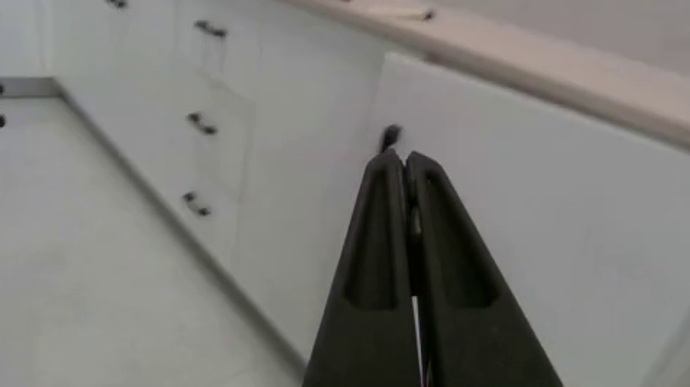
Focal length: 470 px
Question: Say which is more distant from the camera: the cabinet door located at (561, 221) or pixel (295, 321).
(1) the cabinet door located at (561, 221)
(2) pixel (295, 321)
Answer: (2)

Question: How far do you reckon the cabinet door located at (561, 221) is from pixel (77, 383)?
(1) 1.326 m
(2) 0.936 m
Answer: (2)

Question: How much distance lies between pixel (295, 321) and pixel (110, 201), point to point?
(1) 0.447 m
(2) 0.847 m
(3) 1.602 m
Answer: (2)

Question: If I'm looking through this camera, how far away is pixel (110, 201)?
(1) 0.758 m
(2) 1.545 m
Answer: (2)

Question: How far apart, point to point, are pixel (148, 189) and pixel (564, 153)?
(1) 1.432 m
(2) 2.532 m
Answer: (1)

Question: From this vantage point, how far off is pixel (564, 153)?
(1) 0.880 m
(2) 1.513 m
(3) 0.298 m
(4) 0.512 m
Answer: (4)

